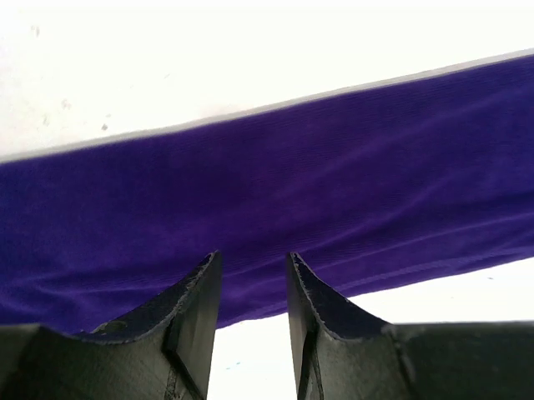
Q: In this wrist-cam shot, is the purple towel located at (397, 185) right of the fingers?
A: yes
Q: how far do I still have to push forward to be even with the purple towel
Answer in a sentence.
A: The forward offset of the purple towel from the gripper's fingertips along the approach axis is 5.0 cm.
